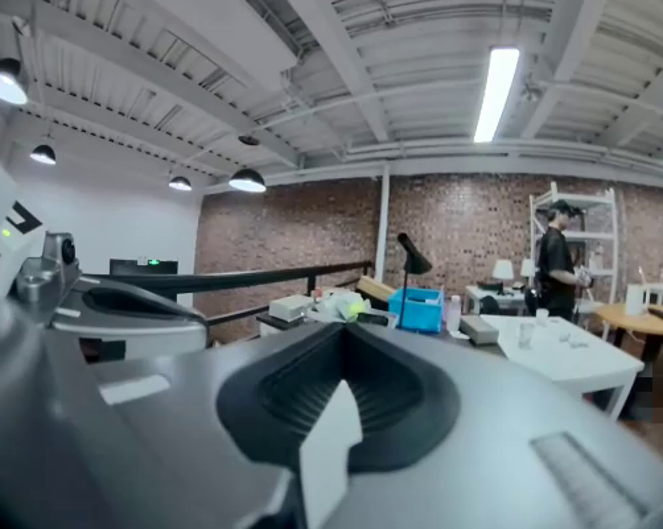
Q1. Depth order question: does the spot at (460, 136) come after the spot at (402, 53) going away from the camera? Reply YES or NO.
A1. YES

Q2. Depth order question: does the spot at (320, 279) come after the spot at (291, 123) going away from the camera? Reply YES or NO.
A2. YES

Q3. Depth order question: does the spot at (506, 334) come after the spot at (252, 99) going away from the camera? Reply YES or NO.
A3. NO

Q4. Let me know the depth of the spot at (428, 268).
A4. It's about 3 feet away.

